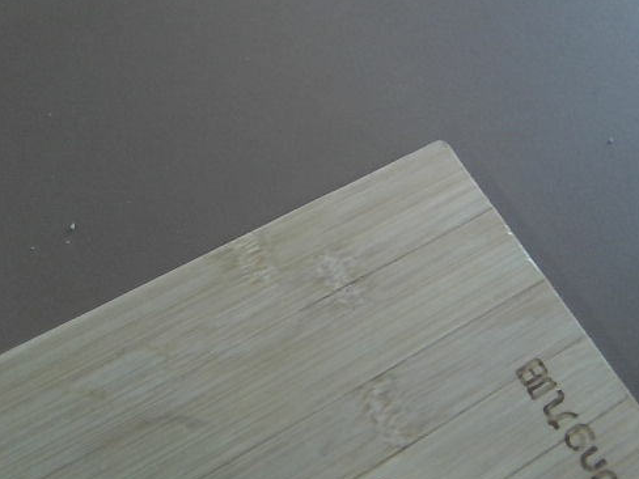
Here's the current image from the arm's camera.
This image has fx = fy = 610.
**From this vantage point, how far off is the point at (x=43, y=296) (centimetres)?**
22.2 centimetres

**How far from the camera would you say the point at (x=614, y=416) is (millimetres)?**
190 millimetres

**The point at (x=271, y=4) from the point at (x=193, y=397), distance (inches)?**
6.9 inches

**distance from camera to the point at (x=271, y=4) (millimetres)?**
273 millimetres

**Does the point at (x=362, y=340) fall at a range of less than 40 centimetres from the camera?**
yes

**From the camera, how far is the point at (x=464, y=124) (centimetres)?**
24.9 centimetres

